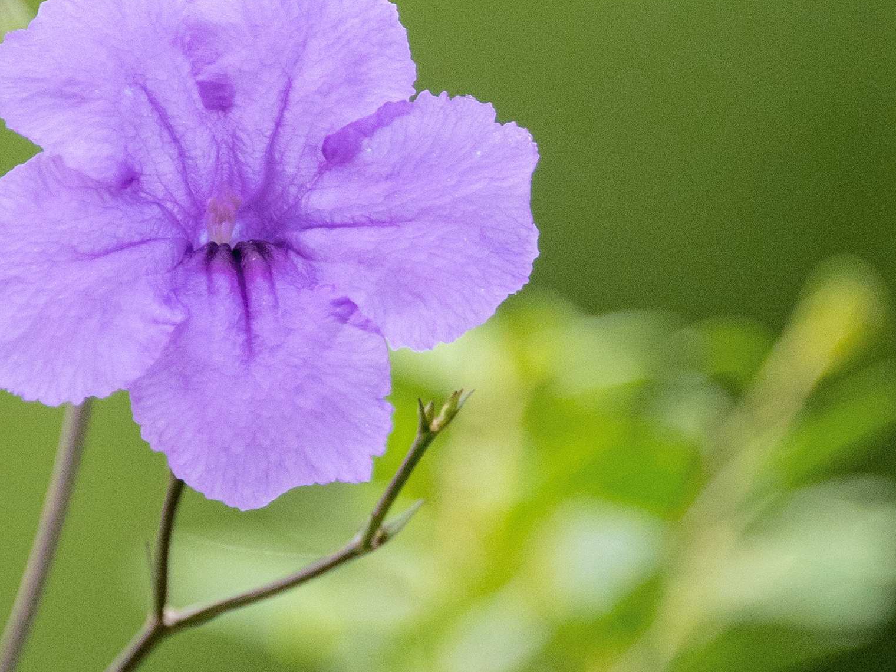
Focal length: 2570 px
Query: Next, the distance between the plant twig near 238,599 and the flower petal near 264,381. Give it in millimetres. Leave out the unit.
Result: 17
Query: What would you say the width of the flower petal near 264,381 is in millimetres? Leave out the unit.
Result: 20
